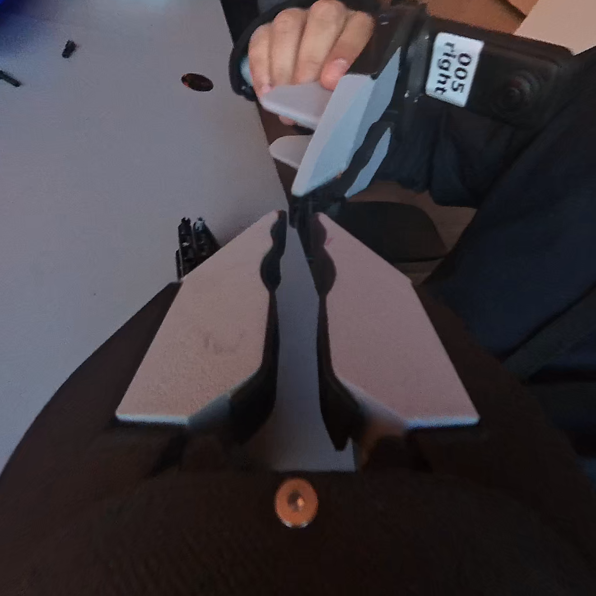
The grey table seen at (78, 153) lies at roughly twenty-eight centimetres from the camera.
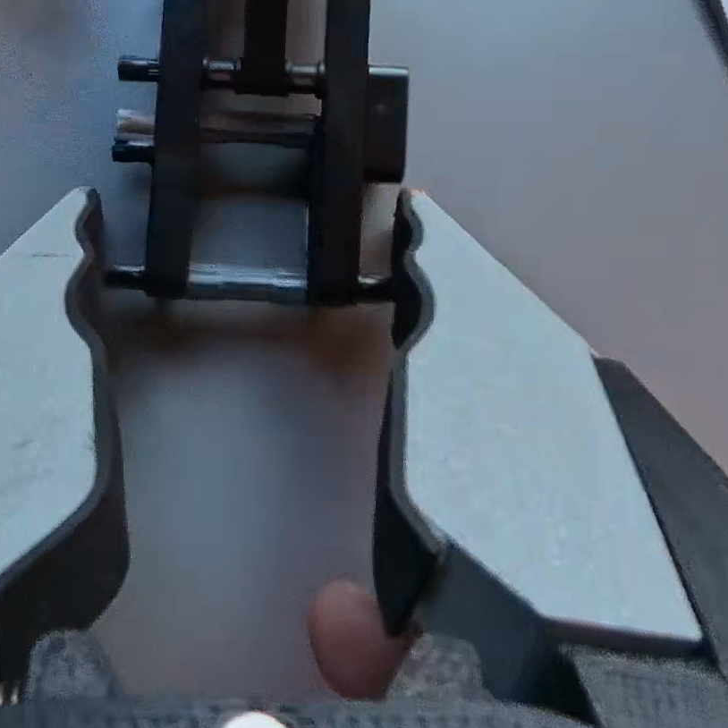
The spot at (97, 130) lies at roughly fifteen centimetres from the camera.
